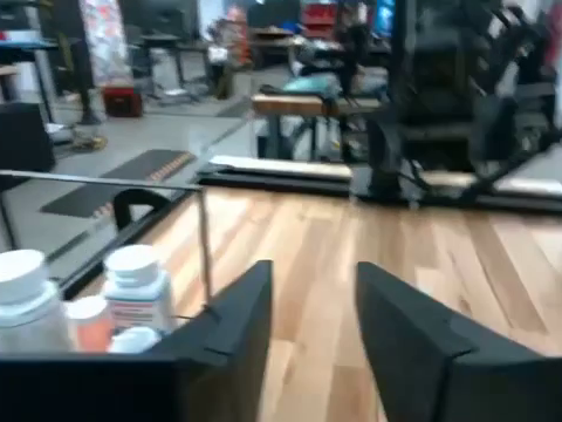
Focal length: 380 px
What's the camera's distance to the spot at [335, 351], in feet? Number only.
1.3
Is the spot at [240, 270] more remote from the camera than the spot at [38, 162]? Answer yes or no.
No.
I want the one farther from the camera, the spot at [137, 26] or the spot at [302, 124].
spot at [137, 26]
